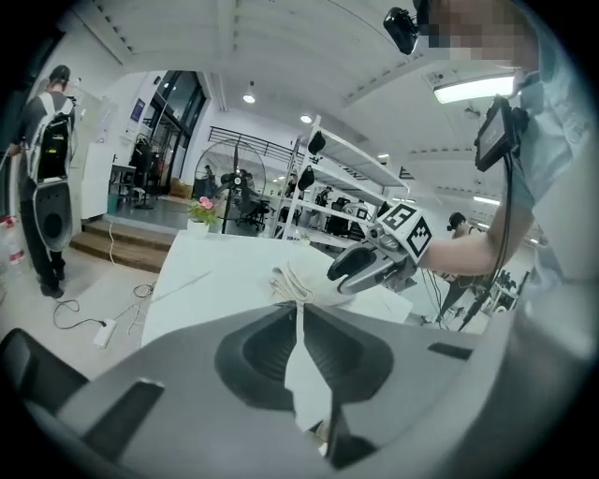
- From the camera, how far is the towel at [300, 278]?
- 1.4 ft
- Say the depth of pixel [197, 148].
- 15.6 ft
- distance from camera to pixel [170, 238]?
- 4.8 ft
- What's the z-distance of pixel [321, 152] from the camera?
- 6.4 ft
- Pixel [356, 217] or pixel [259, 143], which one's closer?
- pixel [356, 217]
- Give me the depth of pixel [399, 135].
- 6.8 ft
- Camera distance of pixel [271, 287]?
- 1.1 ft
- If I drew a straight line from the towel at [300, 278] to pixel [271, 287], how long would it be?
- 0.4 ft
